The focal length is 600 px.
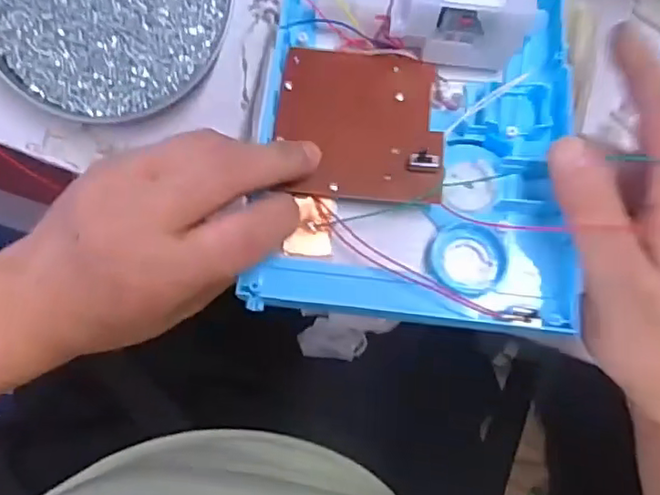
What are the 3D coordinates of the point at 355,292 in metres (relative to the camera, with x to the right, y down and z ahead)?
(0.010, 0.018, 0.257)

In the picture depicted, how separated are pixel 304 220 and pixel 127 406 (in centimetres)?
20.1

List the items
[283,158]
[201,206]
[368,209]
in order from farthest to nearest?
[368,209]
[283,158]
[201,206]

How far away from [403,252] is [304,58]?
101mm

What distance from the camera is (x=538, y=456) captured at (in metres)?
0.978

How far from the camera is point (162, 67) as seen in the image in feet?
1.018

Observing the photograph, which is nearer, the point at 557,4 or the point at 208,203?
the point at 208,203

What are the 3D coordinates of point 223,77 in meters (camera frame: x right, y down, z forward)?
(-0.060, -0.095, 0.326)

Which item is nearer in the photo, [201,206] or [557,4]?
[201,206]

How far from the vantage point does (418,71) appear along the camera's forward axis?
0.894 feet

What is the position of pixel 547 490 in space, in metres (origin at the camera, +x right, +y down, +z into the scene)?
(0.318, 0.356, 0.938)

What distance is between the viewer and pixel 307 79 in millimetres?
274

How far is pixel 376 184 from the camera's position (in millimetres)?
256

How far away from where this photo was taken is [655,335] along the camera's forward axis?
229 mm

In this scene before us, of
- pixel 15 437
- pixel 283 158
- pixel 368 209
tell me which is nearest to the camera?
pixel 283 158

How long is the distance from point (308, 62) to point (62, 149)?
6.09 inches

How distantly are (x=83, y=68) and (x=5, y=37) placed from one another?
4.3 centimetres

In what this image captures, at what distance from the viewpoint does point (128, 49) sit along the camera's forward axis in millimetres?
312

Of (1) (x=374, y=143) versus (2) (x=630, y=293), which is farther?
(1) (x=374, y=143)

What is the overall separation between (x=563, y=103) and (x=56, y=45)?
0.259 meters

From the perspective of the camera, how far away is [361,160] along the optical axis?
260mm

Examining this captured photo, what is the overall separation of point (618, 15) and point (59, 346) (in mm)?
340

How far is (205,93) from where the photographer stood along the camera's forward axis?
0.327 meters
